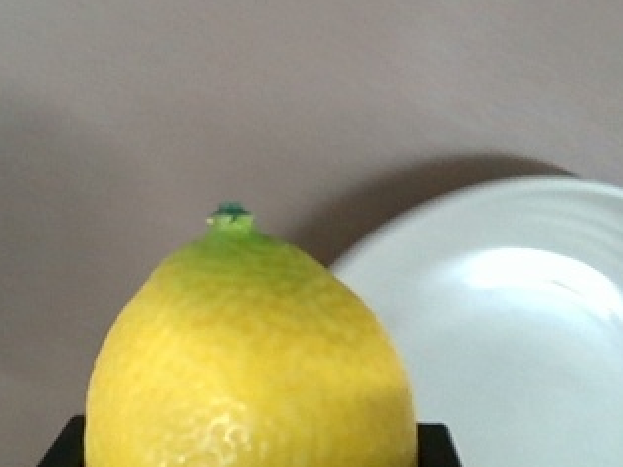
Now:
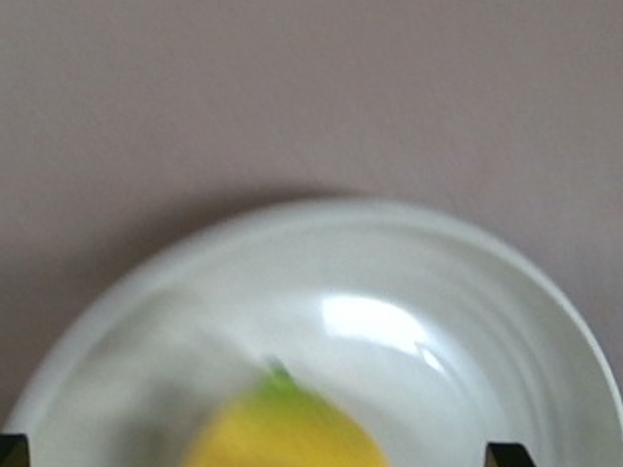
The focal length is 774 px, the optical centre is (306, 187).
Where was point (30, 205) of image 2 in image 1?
[283, 158]
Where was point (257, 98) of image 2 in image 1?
[477, 73]
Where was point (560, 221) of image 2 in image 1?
out of view
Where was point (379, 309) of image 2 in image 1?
[567, 263]
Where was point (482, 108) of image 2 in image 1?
out of view
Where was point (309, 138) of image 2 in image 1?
[518, 110]
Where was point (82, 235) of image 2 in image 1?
[323, 185]
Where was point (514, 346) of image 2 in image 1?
out of view
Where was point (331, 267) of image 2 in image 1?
[532, 225]
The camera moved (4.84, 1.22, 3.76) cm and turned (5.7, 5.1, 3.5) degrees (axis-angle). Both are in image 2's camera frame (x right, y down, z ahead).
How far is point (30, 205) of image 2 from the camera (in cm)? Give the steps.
In image 1: (283, 158)
Lens distortion: small
Corrected for the turn = (283, 158) rotated by (-5.7, -5.1, -3.5) degrees = (214, 239)
Shift in x = 214 − 30 = 184 px
Pixels from centre = 214 − 306 = -92 px
Depth = (focal length × move right − pixels from centre × move ahead) ÷ shift = (774 × 4.84 − (-92) × 3.76) ÷ 184 = (3746.16 − (-345.92)) ÷ 184 = 4092.08 ÷ 184 = 22.2 cm
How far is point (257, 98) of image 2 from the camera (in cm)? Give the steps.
In image 1: (477, 73)
Lens distortion: small
Corrected for the turn = (477, 73) rotated by (-5.7, -5.1, -3.5) degrees = (400, 144)
Shift in x = 400 − 257 = 143 px
Pixels from centre = 400 − 306 = 94 px
Depth = (focal length × move right − pixels from centre × move ahead) ÷ shift = (774 × 4.84 − 94 × 3.76) ÷ 143 = (3746.16 − 353.44) ÷ 143 = 3392.72 ÷ 143 = 23.7 cm
